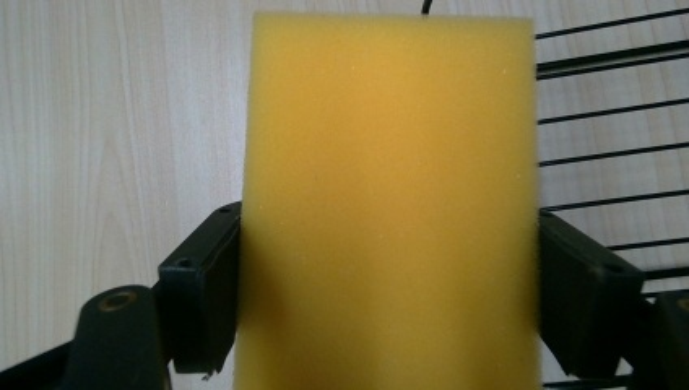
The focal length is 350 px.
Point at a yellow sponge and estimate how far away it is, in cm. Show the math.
Location: (390, 203)
Edge pixels: (242, 201), (535, 201)
Size in pixels = 535 - 242 = 293 px
Real size ≈ 6.0 cm
Distance from the camera = focal length · real size / size in pixels = 350 · 6.0 / 293 = 7.2 cm
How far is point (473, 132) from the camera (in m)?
0.07
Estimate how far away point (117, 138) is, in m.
0.19
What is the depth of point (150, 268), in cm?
18.5
